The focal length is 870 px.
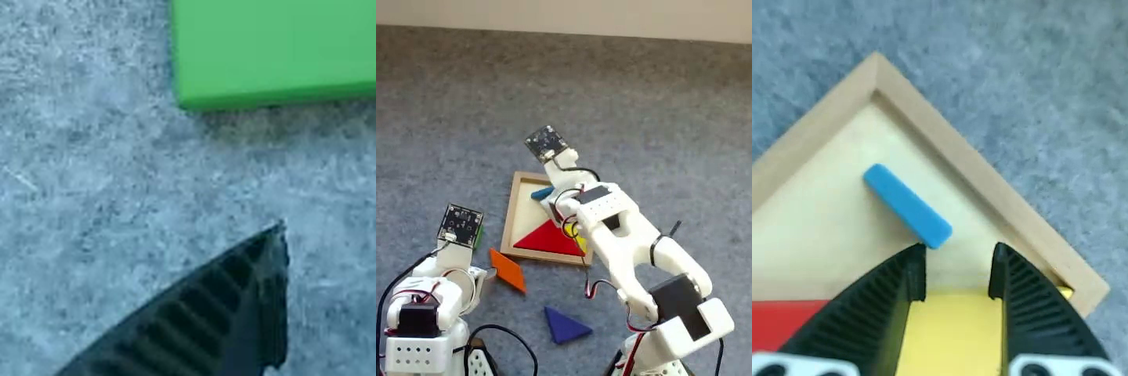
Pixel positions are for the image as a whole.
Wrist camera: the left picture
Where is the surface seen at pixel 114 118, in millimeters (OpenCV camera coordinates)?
(-12, -11, 143)

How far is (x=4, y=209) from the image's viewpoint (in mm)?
148

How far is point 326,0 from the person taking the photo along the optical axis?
124 mm

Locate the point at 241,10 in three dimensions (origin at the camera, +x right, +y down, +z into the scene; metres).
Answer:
(0.008, -0.026, 0.128)

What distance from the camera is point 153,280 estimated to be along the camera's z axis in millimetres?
141

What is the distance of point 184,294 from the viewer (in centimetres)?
11.4

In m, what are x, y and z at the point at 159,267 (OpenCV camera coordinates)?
(-0.004, 0.012, 0.141)

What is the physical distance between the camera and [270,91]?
127 millimetres

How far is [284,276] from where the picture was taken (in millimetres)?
121

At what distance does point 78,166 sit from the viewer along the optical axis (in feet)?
0.47

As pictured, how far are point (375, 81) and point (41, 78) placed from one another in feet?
0.18

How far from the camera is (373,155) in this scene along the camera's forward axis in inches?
5.17

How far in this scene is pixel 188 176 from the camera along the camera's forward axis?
140 mm

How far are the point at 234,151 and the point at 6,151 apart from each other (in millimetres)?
38
